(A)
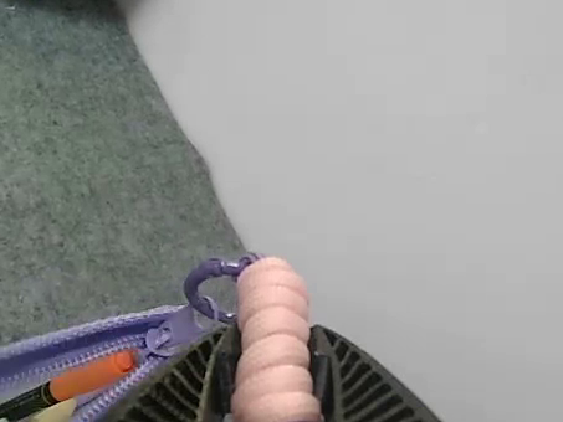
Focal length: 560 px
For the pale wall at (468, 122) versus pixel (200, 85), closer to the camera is the pale wall at (468, 122).
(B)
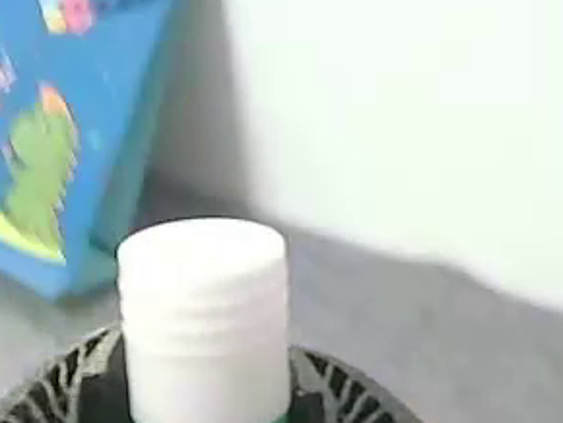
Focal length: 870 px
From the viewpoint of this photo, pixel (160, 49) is 0.565 m away.
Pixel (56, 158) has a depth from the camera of 0.595 m.
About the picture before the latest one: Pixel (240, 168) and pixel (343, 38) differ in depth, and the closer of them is pixel (343, 38).
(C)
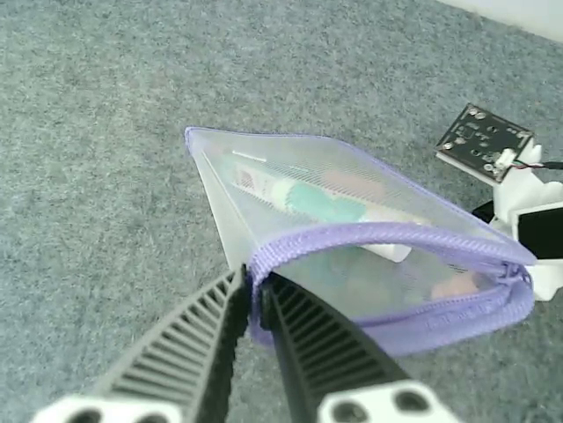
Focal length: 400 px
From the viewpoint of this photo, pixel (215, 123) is 0.316 m away.
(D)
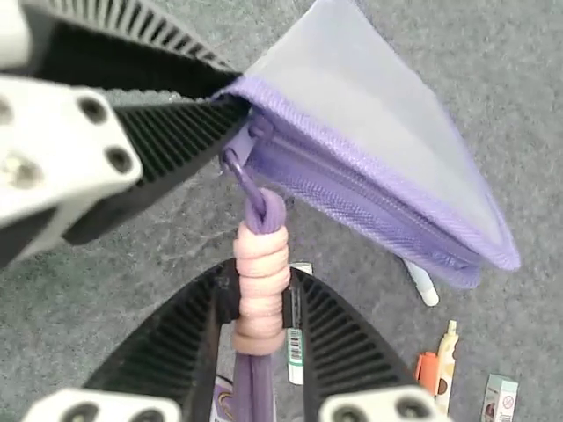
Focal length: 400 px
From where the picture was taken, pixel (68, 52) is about 0.094 m away.
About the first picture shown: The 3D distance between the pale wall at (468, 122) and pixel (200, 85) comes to 0.265 m.
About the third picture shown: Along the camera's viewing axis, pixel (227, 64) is 0.333 m out.
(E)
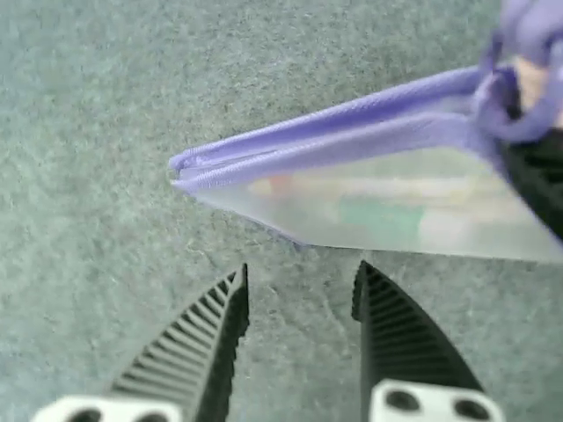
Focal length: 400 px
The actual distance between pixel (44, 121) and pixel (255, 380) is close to 0.275 m.
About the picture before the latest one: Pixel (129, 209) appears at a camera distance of 0.085 m.
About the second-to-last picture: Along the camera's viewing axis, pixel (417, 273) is 0.303 m out.
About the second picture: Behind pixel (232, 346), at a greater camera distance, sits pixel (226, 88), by 0.516 m.
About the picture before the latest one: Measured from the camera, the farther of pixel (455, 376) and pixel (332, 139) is pixel (455, 376).
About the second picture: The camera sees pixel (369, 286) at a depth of 0.568 m.
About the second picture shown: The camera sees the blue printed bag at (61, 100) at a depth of 0.604 m.
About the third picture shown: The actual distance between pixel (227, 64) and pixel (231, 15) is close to 0.050 m.
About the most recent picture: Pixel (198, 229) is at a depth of 0.315 m.
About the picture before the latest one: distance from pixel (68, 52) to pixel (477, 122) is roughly 0.316 m
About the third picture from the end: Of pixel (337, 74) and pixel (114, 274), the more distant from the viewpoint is pixel (337, 74).
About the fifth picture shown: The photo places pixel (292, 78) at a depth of 0.349 m.
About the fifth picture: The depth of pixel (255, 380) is 0.288 m.
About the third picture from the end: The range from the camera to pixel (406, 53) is 0.375 m.
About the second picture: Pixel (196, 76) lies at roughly 0.638 m from the camera.
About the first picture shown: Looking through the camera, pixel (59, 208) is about 0.438 m away.
